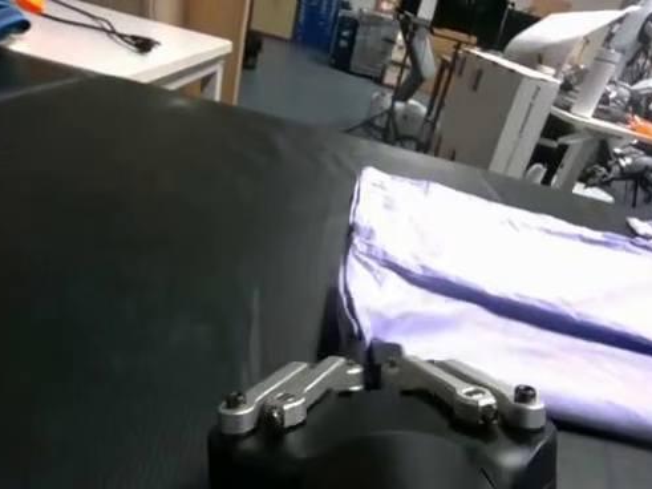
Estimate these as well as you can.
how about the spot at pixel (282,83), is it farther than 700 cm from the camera no
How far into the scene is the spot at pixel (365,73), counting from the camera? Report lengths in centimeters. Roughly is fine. Depth: 593 cm.
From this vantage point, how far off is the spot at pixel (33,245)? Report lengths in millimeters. 264 mm, roughly.
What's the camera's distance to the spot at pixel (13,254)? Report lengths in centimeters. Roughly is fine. The spot at pixel (13,254) sits about 25 cm away.
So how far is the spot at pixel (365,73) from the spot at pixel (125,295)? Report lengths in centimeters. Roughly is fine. Looks like 619 cm.
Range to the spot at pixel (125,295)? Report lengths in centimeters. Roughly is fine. About 24 cm from the camera.
